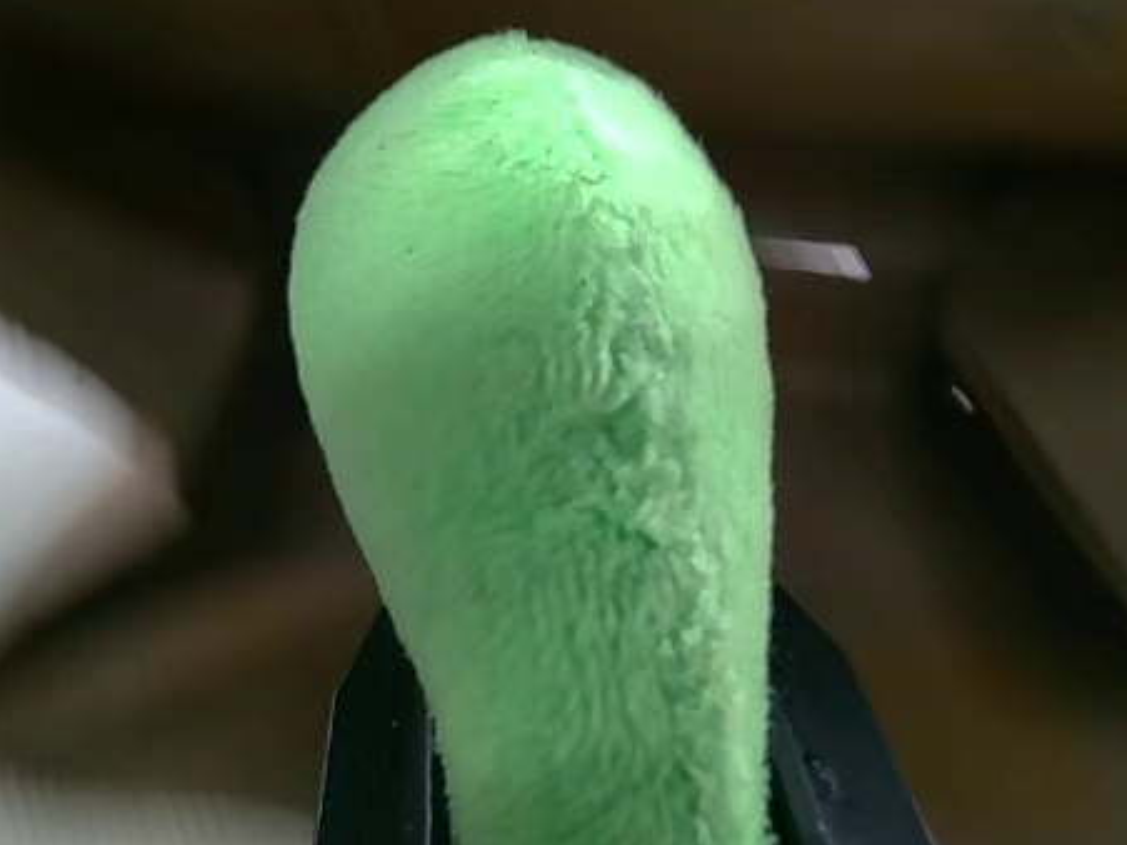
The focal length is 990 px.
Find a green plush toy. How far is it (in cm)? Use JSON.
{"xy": [526, 286], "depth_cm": 5.8}
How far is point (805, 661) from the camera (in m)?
0.076
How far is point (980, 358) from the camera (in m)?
0.146
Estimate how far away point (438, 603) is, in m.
0.063
